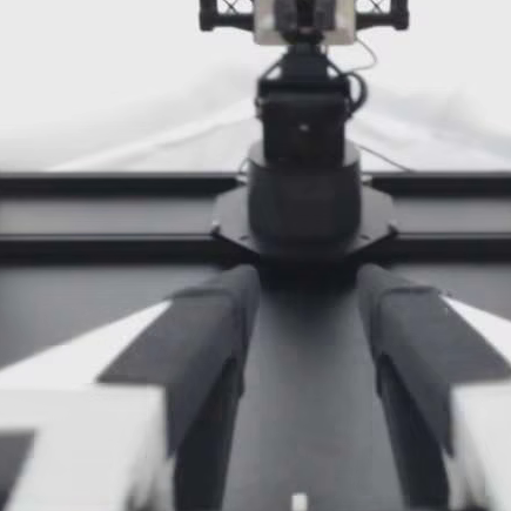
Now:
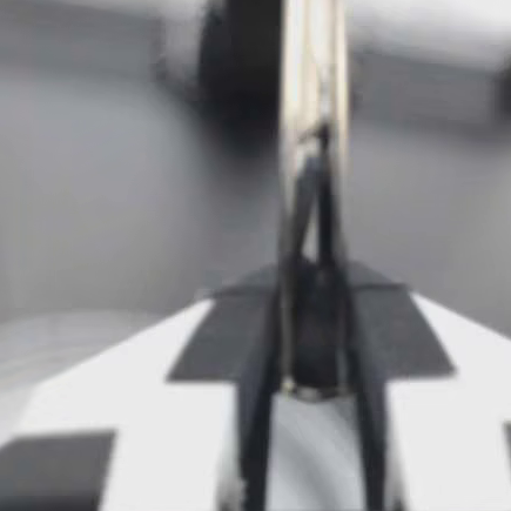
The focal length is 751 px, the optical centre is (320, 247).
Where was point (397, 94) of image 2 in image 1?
[430, 216]
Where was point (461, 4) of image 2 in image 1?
[476, 124]
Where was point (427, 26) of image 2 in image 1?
[448, 149]
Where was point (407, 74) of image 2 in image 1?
[436, 196]
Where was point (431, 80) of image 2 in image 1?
[460, 198]
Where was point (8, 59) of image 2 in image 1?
[87, 247]
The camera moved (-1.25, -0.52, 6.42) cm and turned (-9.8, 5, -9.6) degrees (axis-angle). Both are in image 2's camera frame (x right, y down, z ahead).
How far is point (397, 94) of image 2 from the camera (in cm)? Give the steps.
Same point in image 1: (430, 216)
Lens distortion: small
With the camera's turn undone = (430, 216) rotated by (9.8, -5, 9.6) degrees = (380, 100)
Disparity in x = 380 − 397 = -17 px
Pixels from centre = 380 − 320 = 60 px
Depth = (focal length × move right − pixels from centre × move ahead) / disparity = (751 × (-1.25) − 60 × 6.42) / (-17) = (-938.75 − 385.2) / (-17) = -1323.95 / (-17) = 77.9 cm
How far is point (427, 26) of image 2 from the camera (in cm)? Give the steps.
Same point in image 1: (448, 149)
Lens distortion: small
With the camera's turn undone = (448, 149) rotated by (9.8, -5, 9.6) degrees = (411, 35)
Disparity in x = 411 − 427 = -16 px
Pixels from centre = 411 − 320 = 91 px
Depth = (focal length × move right − pixels from centre × move ahead) / disparity = (751 × (-1.25) − 91 × 6.42) / (-16) = (-938.75 − 584.22) / (-16) = -1522.97 / (-16) = 95.2 cm
